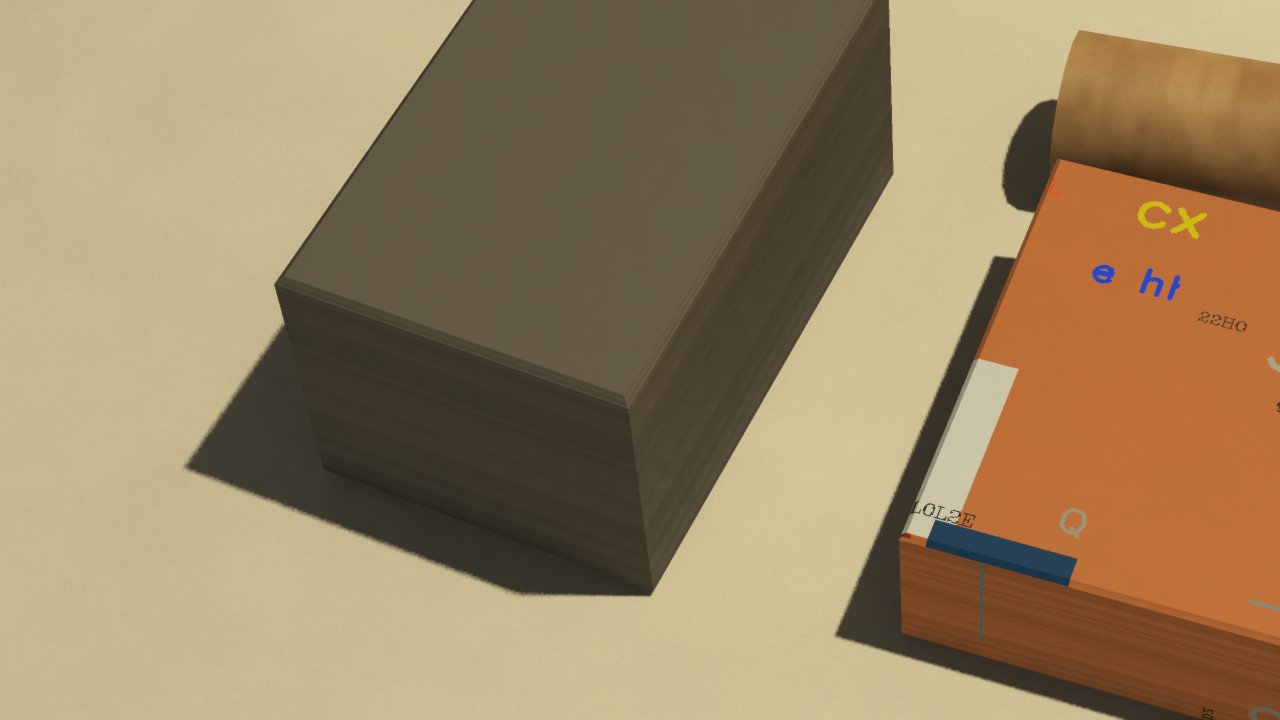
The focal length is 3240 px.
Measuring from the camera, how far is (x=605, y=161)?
0.484 metres

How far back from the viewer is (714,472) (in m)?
0.503

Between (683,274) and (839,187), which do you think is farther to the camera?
(839,187)

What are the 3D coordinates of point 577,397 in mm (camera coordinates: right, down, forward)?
(-9, 5, 461)

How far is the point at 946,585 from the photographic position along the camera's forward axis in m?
0.471

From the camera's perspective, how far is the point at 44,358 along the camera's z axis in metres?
0.533

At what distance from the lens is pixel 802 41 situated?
0.495m

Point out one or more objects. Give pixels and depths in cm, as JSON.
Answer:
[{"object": "block", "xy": [588, 260], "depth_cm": 47.2}]

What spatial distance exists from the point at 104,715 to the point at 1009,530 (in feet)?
0.456

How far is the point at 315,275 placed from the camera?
1.558ft

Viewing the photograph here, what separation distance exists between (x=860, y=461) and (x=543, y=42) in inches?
3.22

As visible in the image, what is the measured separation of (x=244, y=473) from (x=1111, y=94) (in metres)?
0.151

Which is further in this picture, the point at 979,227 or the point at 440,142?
the point at 979,227

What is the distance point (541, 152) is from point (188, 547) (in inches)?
3.35

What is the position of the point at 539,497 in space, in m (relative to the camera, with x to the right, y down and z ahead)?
(-0.015, 0.021, 0.488)

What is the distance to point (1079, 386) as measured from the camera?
480mm

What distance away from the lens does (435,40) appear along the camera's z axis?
0.569m

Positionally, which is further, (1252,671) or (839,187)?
(839,187)
